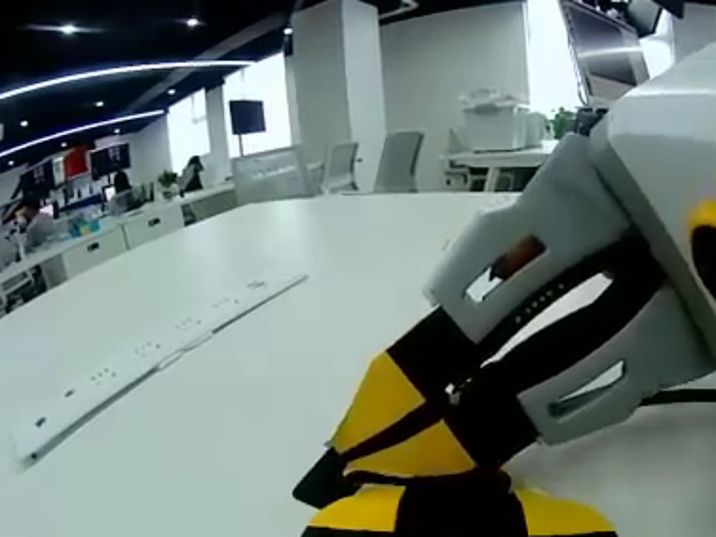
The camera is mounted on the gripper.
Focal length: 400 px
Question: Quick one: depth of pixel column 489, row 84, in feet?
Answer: 13.5 feet.

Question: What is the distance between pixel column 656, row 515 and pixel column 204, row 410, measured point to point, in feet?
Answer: 0.7 feet.

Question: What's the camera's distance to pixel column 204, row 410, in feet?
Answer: 0.7 feet.

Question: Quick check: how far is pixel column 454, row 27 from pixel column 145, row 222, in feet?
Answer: 13.2 feet.

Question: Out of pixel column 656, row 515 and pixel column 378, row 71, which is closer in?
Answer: Pixel column 656, row 515.

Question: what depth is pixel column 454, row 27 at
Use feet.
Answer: 13.6 feet.

